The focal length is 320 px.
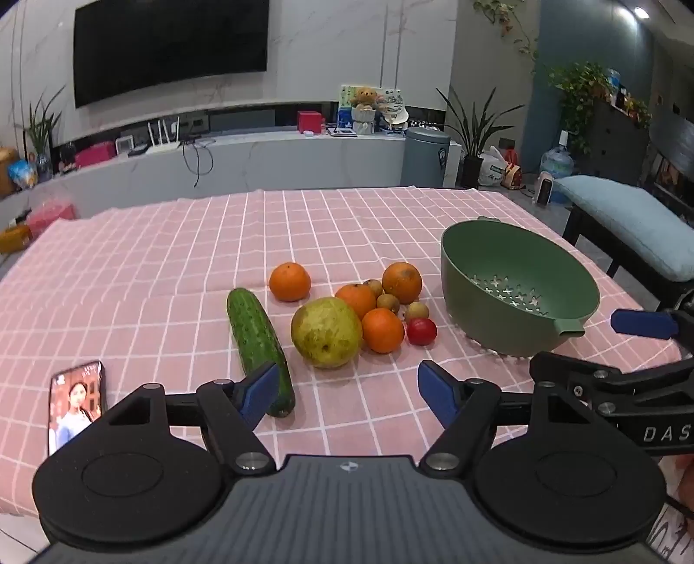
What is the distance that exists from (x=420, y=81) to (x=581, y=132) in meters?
1.432

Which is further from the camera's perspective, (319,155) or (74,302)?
(319,155)

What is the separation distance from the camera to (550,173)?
1961 mm

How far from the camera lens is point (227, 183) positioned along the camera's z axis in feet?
5.228

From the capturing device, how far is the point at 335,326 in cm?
26.0

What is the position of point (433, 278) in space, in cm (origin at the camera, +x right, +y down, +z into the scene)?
(11.1, -1.2, 41.4)

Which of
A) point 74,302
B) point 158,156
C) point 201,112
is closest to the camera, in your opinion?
point 74,302

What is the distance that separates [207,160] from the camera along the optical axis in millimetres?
1486

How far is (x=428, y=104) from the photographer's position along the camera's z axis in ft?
5.991

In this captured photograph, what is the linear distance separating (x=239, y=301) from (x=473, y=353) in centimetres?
24.1

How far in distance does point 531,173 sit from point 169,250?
272.9 centimetres

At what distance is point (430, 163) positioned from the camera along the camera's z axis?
1569mm

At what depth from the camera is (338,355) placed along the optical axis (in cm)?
26.2

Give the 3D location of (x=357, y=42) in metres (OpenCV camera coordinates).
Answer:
(0.049, -1.428, 1.490)

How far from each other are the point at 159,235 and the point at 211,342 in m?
0.291

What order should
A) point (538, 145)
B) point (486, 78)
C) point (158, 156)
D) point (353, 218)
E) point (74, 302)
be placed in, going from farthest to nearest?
point (538, 145), point (486, 78), point (158, 156), point (353, 218), point (74, 302)

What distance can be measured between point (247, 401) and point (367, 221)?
478mm

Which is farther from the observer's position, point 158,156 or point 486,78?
point 486,78

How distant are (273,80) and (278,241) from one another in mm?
1568

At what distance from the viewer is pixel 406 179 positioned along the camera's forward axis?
1708 millimetres

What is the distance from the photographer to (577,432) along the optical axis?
58 mm

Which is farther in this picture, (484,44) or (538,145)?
(538,145)

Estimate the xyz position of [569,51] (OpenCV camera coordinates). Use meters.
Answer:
(1.790, -1.917, 1.619)
